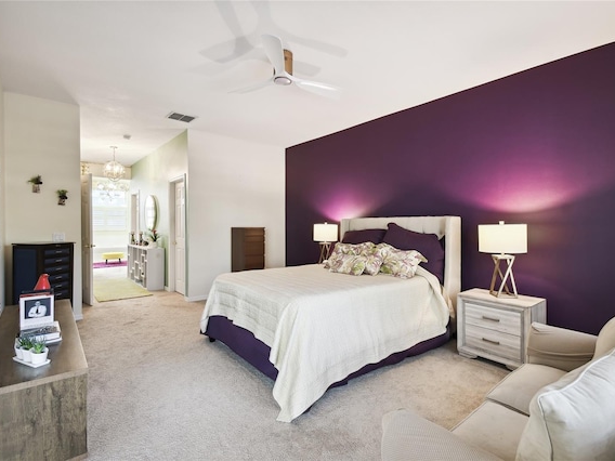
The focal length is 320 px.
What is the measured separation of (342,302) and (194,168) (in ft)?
12.2

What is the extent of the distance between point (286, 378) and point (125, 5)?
275cm

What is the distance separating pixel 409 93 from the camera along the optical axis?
3.59 meters

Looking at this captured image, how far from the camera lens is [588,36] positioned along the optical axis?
2.47 metres

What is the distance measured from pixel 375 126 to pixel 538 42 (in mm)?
2146

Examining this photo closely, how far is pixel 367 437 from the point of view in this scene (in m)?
1.85

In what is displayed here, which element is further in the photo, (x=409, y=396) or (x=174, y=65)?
(x=174, y=65)

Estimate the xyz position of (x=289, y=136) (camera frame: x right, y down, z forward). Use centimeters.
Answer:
(-30, -160, 546)

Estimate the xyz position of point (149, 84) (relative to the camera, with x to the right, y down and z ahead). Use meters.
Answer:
(-1.68, -1.56, 3.46)

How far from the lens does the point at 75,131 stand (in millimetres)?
4213

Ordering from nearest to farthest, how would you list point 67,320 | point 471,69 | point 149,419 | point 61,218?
point 149,419
point 67,320
point 471,69
point 61,218

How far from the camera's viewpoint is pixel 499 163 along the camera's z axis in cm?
323

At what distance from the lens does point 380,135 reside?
4421 millimetres

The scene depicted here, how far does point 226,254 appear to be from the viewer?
5511 mm

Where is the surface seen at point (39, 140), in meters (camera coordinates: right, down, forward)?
(-3.29, -1.11, 4.00)

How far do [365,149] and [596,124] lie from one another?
2575mm

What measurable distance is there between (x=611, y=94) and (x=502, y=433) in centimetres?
291

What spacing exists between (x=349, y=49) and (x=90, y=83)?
9.14 ft

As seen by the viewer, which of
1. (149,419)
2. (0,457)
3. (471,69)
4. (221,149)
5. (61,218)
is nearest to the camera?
(0,457)

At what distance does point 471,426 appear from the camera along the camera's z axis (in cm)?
127

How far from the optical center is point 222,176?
543 centimetres

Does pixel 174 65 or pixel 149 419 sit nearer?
pixel 149 419

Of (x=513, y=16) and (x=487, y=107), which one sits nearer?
(x=513, y=16)
